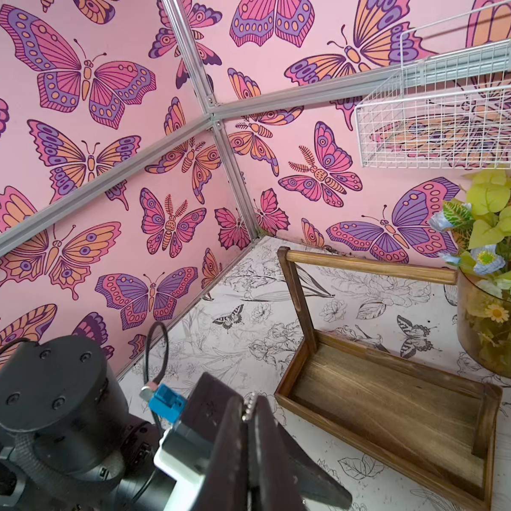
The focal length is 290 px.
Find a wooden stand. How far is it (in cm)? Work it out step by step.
Pixel: (417, 416)
Endpoints: (286, 370), (501, 390)
Span in pixels = √((501 - 286)² + (390 - 370)²) = 216 px
Physical span ≈ 32.0 cm
Depth = focal length × physical span / span in pixels = 290 × 32.0 / 216 = 43.0 cm
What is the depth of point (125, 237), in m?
0.742
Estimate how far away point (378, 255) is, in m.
0.736
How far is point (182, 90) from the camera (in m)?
0.775
